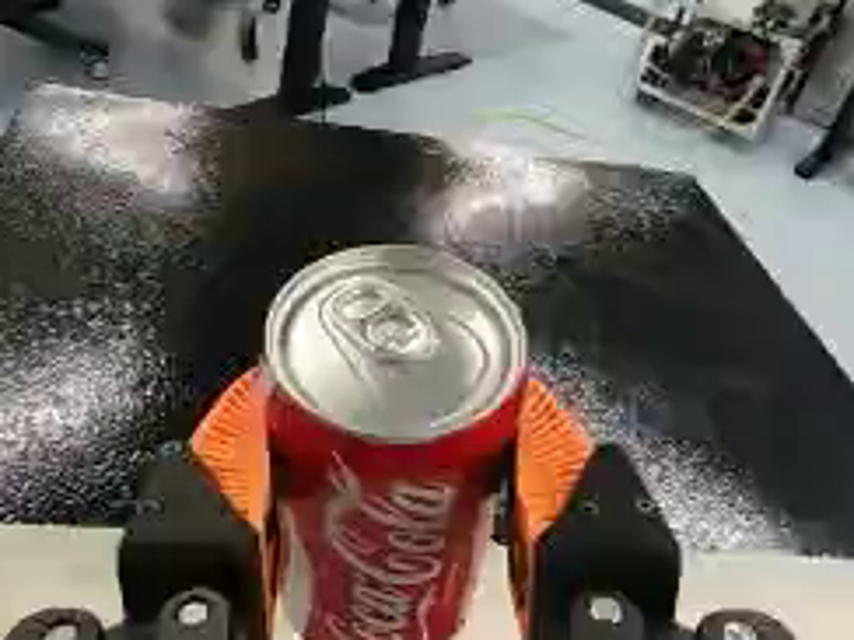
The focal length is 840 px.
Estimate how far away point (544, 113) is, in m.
2.782
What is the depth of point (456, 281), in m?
0.150
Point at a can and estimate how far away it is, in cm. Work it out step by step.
Pixel: (397, 344)
Opposite edges: (274, 456), (502, 456)
Size in the image = 502 - 274 = 228 px
True size: about 3.7 cm
Depth = focal length * true size / size in the image = 840 * 3.7 / 228 = 13.6 cm
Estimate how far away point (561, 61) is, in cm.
325.0
